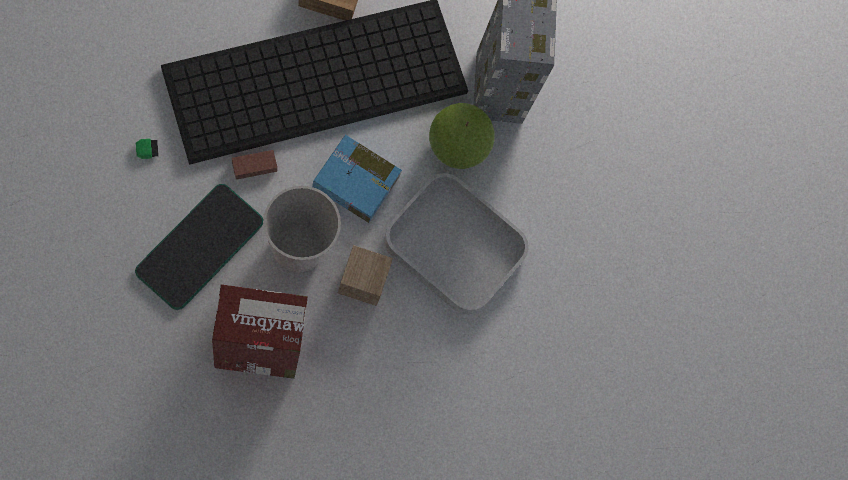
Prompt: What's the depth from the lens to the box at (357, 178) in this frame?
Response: 5.6 feet.

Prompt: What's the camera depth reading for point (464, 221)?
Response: 5.6 feet.

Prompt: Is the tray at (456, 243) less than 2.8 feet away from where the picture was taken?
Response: No.

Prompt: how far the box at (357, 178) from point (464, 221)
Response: 0.5 feet.

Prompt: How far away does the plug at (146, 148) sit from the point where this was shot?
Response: 5.5 feet.

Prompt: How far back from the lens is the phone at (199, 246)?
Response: 5.5 feet.

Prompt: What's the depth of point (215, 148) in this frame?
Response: 5.6 feet.

